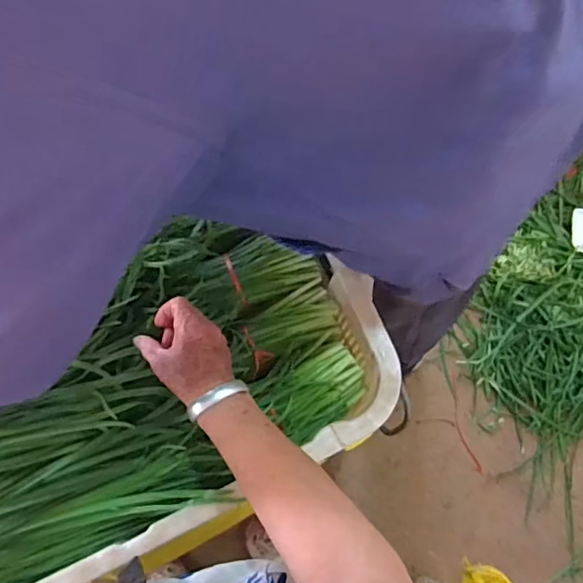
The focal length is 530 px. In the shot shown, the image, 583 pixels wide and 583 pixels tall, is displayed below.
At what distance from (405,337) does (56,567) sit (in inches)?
22.48

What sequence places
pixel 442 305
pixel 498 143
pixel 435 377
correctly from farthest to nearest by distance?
pixel 435 377 > pixel 442 305 > pixel 498 143

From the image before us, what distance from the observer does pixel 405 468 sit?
1.188 metres

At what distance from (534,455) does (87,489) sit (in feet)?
3.378

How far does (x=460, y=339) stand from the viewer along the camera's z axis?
1271 mm

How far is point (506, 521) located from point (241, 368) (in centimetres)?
88.8

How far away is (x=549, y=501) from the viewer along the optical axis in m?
1.145

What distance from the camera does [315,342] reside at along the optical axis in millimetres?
628

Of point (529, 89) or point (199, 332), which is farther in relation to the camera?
point (199, 332)

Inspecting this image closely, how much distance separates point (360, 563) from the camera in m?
0.339

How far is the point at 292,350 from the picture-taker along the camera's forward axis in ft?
2.056

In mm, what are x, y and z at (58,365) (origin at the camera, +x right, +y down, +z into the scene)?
(-157, 53, 366)

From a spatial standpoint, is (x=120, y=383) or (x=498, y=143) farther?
(x=120, y=383)

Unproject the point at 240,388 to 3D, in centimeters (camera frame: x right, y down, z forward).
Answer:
(-4.7, 9.3, 49.6)

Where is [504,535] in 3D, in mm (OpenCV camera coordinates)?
(491, 564, 1138)

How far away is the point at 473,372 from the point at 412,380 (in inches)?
6.14

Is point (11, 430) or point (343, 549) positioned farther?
point (11, 430)

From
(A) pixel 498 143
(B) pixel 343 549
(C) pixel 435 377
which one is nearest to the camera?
(B) pixel 343 549

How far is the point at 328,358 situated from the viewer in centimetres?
60.7

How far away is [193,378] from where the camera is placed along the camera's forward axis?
1.604 ft

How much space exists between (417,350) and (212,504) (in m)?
0.504

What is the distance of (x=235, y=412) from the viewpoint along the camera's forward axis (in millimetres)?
471

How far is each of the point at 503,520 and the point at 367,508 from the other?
1.041ft
